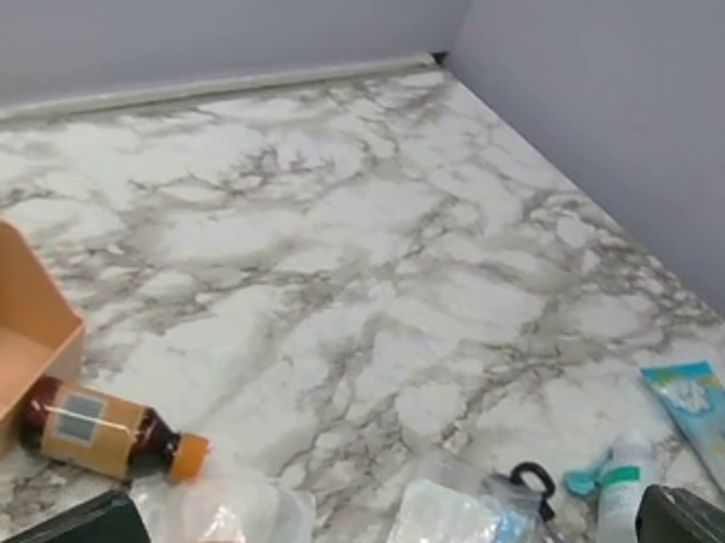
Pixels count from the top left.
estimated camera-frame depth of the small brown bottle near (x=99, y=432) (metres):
0.475
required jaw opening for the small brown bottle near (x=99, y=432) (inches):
1.6
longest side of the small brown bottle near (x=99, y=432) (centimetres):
10.2
